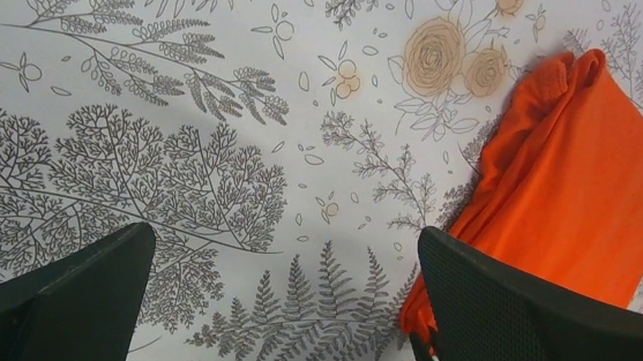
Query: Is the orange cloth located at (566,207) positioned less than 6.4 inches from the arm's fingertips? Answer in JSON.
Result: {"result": false}
